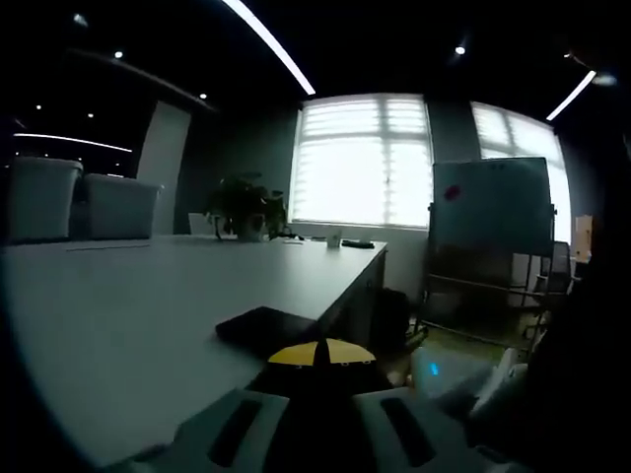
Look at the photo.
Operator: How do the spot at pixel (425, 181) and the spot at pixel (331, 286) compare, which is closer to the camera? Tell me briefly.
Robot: Looks like the spot at pixel (331, 286).
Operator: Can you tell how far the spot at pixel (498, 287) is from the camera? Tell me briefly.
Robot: It's about 0.9 metres away.
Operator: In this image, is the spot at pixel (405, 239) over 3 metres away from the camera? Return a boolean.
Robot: False
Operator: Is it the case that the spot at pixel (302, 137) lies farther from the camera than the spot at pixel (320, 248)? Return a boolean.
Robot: True
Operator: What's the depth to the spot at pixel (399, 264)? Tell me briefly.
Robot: 1.8 metres or so.
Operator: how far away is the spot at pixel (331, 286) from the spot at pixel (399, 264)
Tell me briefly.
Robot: ~1.7 metres
